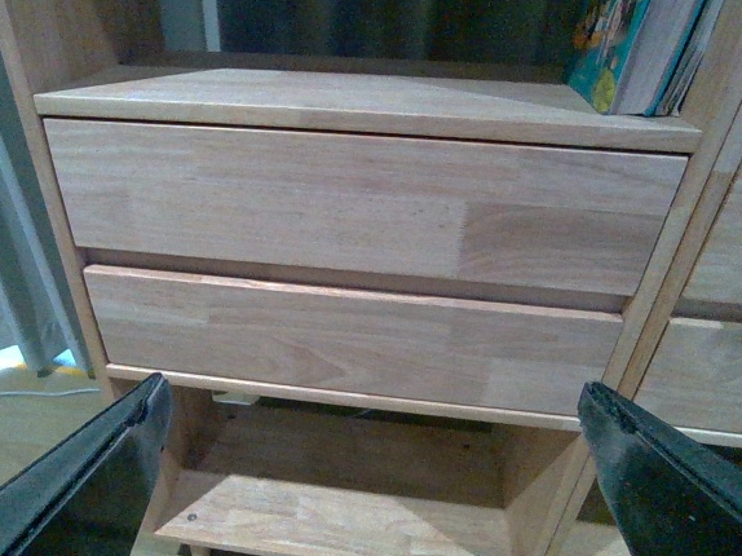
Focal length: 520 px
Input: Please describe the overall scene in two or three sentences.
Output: The photo shows a light wooden furniture unit with two wide, closed front panels, one above the other, and an open compartment beneath them. Some upright items resembling books stand at the right end of the top surface, and a bluish-grey curtain-like surface is visible at the left. Two dark, ridged gripper fingers extend into view from the lower corners.
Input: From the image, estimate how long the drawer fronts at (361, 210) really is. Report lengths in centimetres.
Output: It measures roughly 53.7cm.
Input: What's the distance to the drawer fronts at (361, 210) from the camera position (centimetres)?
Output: Approximately 45.5cm.
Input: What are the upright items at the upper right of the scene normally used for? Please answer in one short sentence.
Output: They appear to be books, which are normally used for reading.
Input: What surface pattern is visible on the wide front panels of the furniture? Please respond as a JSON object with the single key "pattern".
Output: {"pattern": "wood grain"}
